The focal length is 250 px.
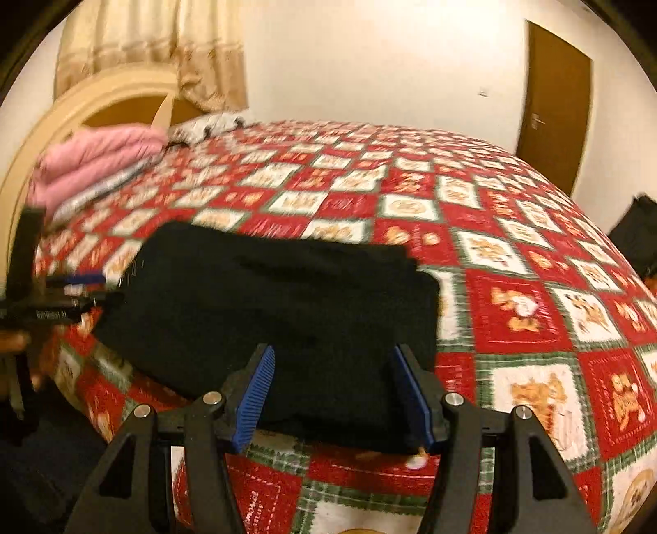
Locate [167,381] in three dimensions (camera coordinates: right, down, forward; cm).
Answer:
(-10.4, 6.3, 12.7)

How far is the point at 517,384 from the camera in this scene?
121 mm

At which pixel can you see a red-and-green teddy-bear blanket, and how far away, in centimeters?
(522, 312), 16.7 centimeters

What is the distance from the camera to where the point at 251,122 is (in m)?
1.24

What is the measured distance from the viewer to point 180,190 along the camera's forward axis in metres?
0.44

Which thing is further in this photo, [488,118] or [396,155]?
[488,118]

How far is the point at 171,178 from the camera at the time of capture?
0.52 metres

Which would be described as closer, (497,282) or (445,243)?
(497,282)

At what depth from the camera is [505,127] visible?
5.211 ft

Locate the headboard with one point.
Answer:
(53,123)

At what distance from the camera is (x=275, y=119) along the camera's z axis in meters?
2.00

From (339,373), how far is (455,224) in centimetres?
26.5

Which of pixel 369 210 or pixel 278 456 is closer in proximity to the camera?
pixel 278 456

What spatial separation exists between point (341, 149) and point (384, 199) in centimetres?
38.4

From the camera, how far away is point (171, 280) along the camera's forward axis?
0.19 meters

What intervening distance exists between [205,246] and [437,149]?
0.82m

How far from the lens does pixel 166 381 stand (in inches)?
4.99

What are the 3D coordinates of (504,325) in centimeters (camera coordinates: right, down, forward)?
(13.4, 3.4, 16.1)

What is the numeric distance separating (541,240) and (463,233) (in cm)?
15.5
